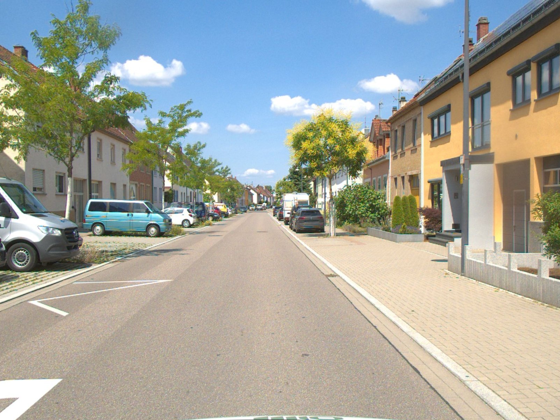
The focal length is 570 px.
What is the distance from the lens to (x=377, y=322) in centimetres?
793

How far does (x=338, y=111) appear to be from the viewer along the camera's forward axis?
91.2 ft

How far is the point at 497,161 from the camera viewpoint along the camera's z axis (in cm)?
2003

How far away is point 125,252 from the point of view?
2020 cm

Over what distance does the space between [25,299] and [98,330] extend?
3550 mm

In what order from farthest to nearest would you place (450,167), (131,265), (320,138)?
1. (320,138)
2. (450,167)
3. (131,265)

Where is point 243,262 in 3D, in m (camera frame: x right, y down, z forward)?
(-1.05, 1.43, 16.14)

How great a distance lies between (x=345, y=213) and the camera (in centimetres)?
3927

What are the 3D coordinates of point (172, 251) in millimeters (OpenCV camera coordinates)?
(-3976, 1460, 20785)

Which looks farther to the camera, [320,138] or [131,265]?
[320,138]

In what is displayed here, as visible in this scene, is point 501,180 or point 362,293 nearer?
point 362,293

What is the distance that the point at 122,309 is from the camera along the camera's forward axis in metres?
8.85

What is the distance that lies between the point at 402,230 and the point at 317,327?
18714 mm

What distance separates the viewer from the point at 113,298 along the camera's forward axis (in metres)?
10.0

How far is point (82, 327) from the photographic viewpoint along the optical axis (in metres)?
7.55

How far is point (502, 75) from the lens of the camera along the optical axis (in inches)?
768

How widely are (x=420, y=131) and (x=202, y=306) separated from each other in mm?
23587

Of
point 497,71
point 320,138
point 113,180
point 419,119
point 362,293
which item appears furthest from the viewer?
point 113,180

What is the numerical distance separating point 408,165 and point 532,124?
51.1ft

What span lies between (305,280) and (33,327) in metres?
5.86

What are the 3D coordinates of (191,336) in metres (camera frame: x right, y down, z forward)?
(-1.09, 1.50, 6.98)

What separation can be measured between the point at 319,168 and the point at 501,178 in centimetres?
995

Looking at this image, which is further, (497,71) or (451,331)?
(497,71)
